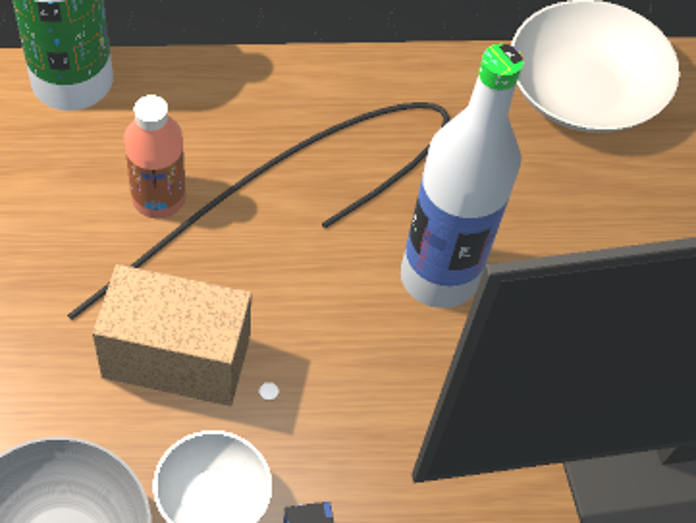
Input: Depth reading at the spot at pixel (143,278) (cm)?
Output: The depth is 105.9 cm.
Input: Can you estimate how far the spot at pixel (382,379) is from the spot at pixel (143,278) (cm)?
Output: Close to 24.1 cm.
Input: Distance between the spot at pixel (373,193) and the spot at pixel (122,315) please
Give it in cm.
Output: Roughly 31.1 cm.
Input: Find the depth of the spot at pixel (679,460). Give it in cm.
Output: Somewhere near 108.7 cm.
Input: Guess how far the spot at pixel (122,315) is from the lens. Give it in cm.
Output: 103.8 cm.
